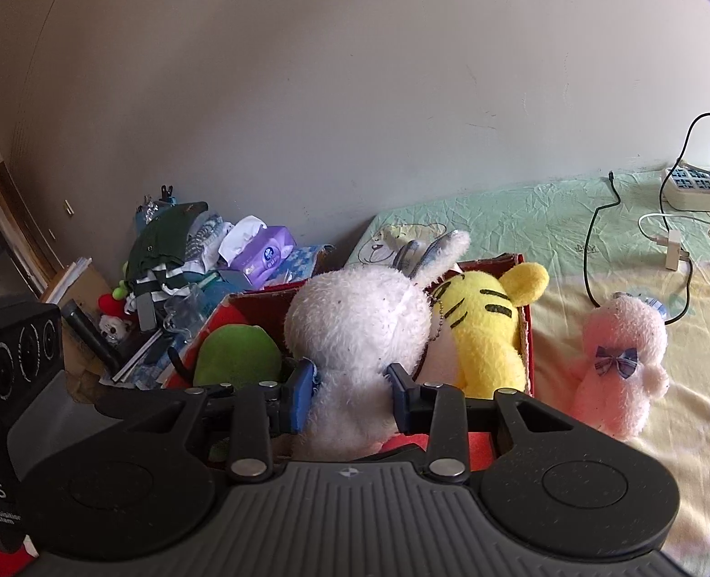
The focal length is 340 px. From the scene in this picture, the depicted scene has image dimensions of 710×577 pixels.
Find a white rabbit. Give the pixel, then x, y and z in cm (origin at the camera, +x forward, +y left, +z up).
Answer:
[357,327], at (13.0, -0.1, -1.5)

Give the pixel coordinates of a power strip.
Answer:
[689, 186]

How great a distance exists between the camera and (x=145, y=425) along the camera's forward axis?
0.066m

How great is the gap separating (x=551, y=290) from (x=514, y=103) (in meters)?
0.339

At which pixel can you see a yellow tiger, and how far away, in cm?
(484, 327), 15.9 cm

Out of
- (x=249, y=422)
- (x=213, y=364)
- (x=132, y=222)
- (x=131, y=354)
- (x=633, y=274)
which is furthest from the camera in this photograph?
(x=132, y=222)

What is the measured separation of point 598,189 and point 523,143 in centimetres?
15.7

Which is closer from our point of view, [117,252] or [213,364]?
[213,364]

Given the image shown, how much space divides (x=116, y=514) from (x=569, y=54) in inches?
25.91

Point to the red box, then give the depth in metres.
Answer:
[527,335], 0.165 metres

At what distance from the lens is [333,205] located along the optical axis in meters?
0.737

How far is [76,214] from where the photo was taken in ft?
3.905

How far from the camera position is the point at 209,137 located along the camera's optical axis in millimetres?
713

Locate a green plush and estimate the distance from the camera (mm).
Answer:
(237,354), 270 mm

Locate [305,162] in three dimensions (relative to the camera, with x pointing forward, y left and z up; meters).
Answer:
(0.687, 0.107, 0.270)

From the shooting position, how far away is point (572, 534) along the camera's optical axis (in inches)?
1.33

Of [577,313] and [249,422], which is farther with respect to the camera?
[577,313]

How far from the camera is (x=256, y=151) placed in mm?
701

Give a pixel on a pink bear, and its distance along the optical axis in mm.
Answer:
(621,363), 194 mm

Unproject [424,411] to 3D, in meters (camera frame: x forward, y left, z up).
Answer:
(0.095, -0.021, -0.037)

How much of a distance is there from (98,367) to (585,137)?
4.389 feet

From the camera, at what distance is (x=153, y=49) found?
1.867ft

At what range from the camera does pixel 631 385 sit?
7.01 inches
